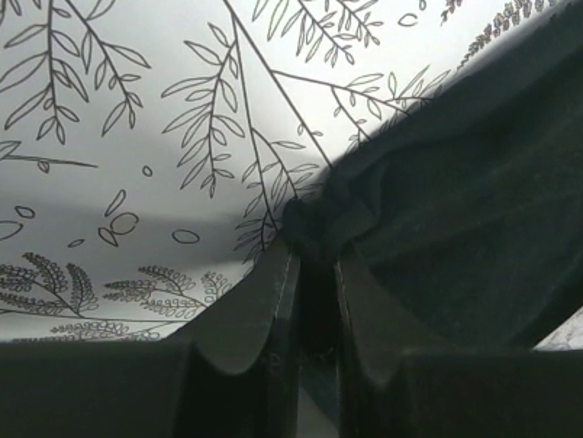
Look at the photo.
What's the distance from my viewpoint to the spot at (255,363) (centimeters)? 6.7 cm
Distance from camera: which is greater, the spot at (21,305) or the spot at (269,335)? the spot at (21,305)
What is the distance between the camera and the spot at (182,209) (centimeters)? 12.4 cm
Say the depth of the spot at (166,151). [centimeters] 11.0 cm
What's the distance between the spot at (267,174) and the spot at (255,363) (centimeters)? 6.8 cm
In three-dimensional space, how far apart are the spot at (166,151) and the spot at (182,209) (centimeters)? 1.8 cm
